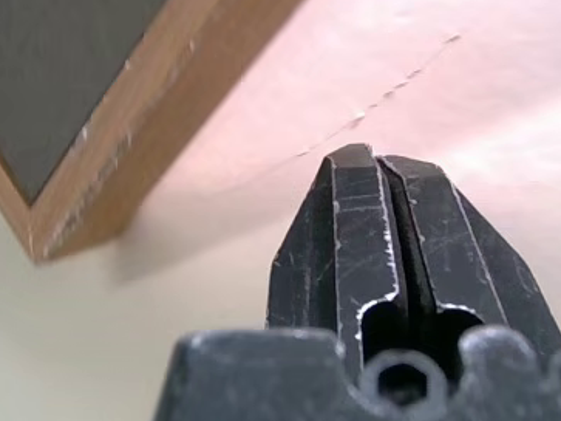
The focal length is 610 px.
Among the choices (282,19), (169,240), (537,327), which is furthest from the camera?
(169,240)

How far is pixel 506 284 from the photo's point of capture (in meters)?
0.07

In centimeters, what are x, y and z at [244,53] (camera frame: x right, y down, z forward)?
(-0.7, -3.1, 11.9)

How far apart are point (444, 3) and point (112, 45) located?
0.221 ft

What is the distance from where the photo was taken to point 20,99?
0.479ft

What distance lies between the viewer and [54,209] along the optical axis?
14.3 centimetres

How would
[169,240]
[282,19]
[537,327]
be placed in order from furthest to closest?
[169,240] > [282,19] > [537,327]

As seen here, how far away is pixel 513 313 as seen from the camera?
0.209 ft

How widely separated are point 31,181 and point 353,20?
0.275 ft

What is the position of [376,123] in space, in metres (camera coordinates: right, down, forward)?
(0.020, -0.018, 0.123)

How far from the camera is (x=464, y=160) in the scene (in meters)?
0.11

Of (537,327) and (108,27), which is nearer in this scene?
(537,327)

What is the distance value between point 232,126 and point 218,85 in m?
0.02

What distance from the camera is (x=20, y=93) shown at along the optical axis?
0.14m

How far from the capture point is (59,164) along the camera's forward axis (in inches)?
5.53

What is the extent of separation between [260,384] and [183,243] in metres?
0.10

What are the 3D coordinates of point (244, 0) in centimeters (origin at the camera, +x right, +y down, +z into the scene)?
(-0.6, -3.8, 10.8)

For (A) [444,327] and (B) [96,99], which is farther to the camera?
(B) [96,99]

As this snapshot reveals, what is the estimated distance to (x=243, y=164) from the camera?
0.466ft

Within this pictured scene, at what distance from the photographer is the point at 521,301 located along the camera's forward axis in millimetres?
65

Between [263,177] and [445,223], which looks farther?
[263,177]

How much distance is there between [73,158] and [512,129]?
0.09 meters

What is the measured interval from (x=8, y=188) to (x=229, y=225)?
5.6 centimetres
